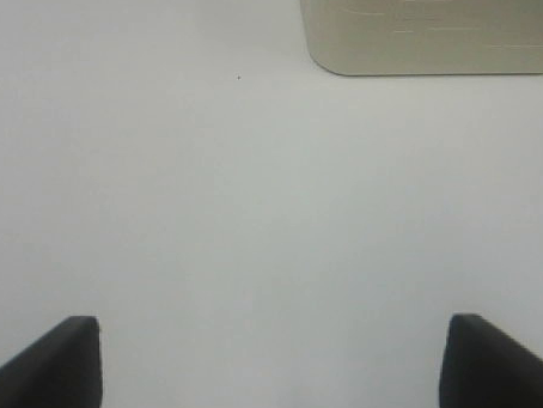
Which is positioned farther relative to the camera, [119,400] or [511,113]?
[511,113]

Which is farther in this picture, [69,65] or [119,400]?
[69,65]

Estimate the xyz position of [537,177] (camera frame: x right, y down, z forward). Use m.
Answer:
(0.188, -0.019, 0.426)

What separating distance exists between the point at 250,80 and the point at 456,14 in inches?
6.06

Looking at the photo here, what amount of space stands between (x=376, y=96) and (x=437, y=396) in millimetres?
228

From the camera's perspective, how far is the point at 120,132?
42.0 cm

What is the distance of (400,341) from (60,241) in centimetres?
21.3

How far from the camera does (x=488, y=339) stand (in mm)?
105

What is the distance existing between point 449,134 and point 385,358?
18.4 cm

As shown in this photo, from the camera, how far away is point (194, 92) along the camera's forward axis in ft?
1.465

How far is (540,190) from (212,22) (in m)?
0.283

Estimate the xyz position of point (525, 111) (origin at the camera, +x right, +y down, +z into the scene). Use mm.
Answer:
(195, -71, 463)

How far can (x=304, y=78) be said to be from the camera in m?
0.465

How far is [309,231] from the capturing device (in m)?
0.386

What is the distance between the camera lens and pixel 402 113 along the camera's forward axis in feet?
1.484

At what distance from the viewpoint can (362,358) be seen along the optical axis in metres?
0.342

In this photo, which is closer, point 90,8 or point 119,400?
point 119,400

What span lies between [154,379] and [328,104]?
0.775ft

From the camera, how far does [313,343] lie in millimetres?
344

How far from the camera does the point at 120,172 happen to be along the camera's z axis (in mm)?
401

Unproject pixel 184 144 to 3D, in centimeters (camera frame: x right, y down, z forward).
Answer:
(-6.1, -4.2, 41.9)
